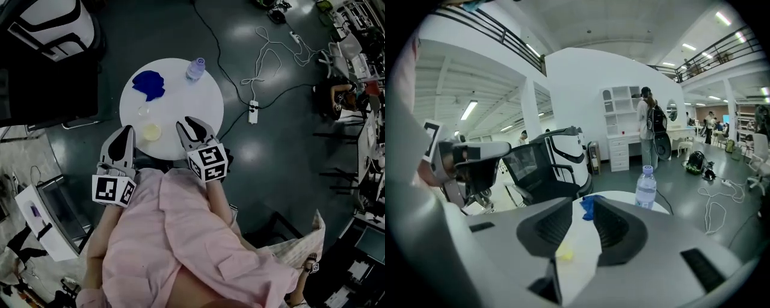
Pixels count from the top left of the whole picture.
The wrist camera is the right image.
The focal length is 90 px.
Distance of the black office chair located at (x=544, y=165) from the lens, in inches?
42.1 in
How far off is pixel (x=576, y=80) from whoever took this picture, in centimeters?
198.5 cm
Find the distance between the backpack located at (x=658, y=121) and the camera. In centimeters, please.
117.2 cm
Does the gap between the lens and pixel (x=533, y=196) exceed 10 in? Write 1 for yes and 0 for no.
1
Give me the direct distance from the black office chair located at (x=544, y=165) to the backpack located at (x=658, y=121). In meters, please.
1.844 m
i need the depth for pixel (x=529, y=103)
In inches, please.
58.3 in
